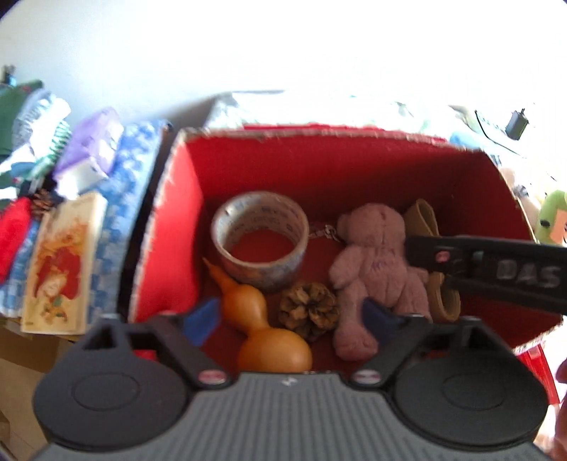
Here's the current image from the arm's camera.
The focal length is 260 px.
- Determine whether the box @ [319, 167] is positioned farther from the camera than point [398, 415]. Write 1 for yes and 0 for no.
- 1
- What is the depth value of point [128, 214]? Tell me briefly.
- Around 32.0 centimeters.
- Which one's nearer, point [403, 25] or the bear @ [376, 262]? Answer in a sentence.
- That's the bear @ [376, 262].
